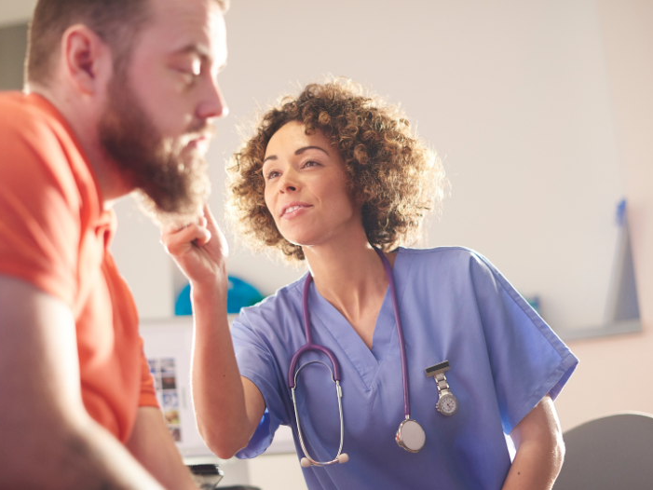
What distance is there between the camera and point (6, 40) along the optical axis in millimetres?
2863

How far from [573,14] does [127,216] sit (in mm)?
1944

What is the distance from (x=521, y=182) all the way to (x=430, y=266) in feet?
4.11

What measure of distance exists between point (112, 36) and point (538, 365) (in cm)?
90

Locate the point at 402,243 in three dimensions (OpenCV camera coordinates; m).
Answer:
(0.18, 0.00, 1.42)

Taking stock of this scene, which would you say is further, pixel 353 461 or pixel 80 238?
pixel 353 461

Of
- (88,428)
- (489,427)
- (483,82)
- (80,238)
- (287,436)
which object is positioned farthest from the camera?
(483,82)

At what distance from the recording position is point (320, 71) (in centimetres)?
245

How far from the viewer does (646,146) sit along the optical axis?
209cm

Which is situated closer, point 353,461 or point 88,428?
point 88,428

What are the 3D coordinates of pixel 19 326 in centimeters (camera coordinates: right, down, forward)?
(-18, 5, 36)

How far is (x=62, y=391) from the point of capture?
1.21 ft

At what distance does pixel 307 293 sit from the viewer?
126 cm

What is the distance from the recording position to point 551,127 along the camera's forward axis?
90.9 inches

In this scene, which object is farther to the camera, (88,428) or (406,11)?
(406,11)

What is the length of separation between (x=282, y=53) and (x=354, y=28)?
316 mm

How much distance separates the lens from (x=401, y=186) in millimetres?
1338

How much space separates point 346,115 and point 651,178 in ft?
4.46

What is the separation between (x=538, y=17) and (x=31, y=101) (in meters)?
2.32

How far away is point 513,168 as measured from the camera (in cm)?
231

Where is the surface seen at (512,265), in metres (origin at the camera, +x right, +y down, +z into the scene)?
(0.73, 0.08, 2.28)

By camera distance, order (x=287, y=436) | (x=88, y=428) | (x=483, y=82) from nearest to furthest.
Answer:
(x=88, y=428), (x=287, y=436), (x=483, y=82)

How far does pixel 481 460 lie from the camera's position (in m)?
1.06
